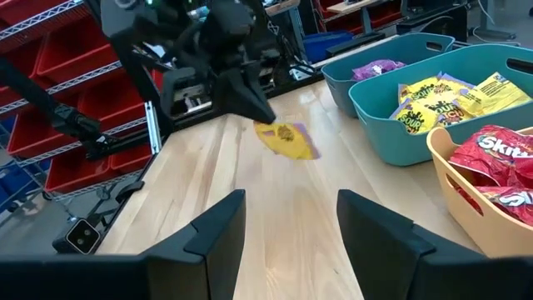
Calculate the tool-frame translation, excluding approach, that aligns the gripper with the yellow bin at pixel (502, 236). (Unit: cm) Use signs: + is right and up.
[+14, -6]
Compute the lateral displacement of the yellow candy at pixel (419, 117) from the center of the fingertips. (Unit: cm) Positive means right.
+19
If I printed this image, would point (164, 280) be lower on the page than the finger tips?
yes
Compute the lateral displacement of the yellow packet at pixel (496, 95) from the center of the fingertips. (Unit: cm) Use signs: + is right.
+26
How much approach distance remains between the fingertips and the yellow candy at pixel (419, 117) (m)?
0.24
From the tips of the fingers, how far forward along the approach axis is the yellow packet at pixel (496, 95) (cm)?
23
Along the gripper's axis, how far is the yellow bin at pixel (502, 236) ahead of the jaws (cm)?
5
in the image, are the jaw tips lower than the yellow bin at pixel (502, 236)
no
